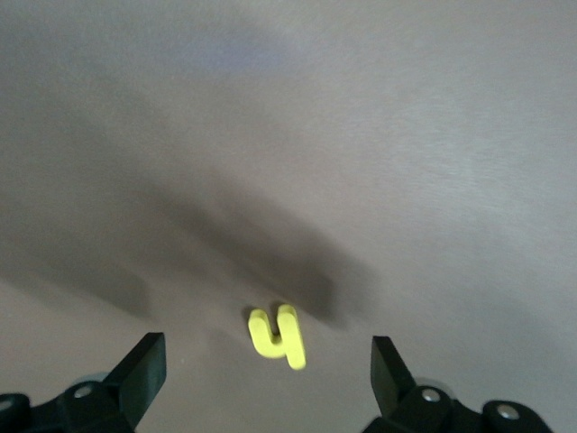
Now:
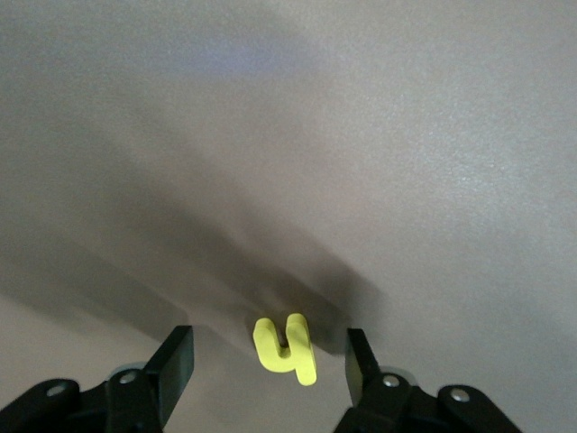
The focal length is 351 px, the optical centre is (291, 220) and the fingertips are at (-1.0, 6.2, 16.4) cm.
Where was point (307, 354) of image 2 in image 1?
[297, 341]
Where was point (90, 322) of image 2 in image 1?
[83, 306]
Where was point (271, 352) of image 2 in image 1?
[264, 339]
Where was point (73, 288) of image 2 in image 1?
[65, 275]
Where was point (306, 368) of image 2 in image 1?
[295, 353]
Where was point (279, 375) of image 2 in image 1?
[272, 360]
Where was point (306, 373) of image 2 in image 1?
[296, 358]
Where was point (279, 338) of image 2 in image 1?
[271, 326]
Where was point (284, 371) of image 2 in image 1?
[276, 356]
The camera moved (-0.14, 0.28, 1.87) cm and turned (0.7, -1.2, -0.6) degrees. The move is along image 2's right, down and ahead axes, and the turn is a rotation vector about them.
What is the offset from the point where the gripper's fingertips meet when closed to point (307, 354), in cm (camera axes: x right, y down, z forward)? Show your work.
Match in image 1: (297, 341)
Lens distortion: small
Without the rotation = (297, 341) rotated by (-0.7, 1.2, 0.6) degrees = (303, 346)
Shift in y = 346 - 354 = -8 px, too small to triangulate
Depth by eye ~ 14.4 cm
Right of the camera = (x - centre x) * depth / focal length = (307 - 291) * 14.4 / 351 = 0.7 cm
Down from the camera = (y - centre y) * depth / focal length = (354 - 220) * 14.4 / 351 = 5.5 cm
From the fingertips = (right, down, depth) - fingertips = (0.7, 5.5, 14.4) - (-1.0, 6.2, 16.4) = (1.7, -0.7, -2.0) cm
If I closed now, would that point be between the fingertips? yes
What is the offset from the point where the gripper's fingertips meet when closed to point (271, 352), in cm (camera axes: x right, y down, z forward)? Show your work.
Match in image 1: (264, 339)
Lens distortion: small
Without the rotation = (264, 339) rotated by (-0.7, 1.2, 0.6) degrees = (270, 343)
Shift in y = 343 - 352 = -9 px, too small to triangulate
Depth by eye ~ 14.6 cm
Right of the camera = (x - centre x) * depth / focal length = (271 - 291) * 14.6 / 351 = -0.8 cm
Down from the camera = (y - centre y) * depth / focal length = (352 - 220) * 14.6 / 351 = 5.5 cm
From the fingertips = (right, down, depth) - fingertips = (-0.8, 5.5, 14.6) - (-1.0, 6.2, 16.4) = (0.2, -0.7, -1.8) cm
If I closed now, would that point be between the fingertips? yes
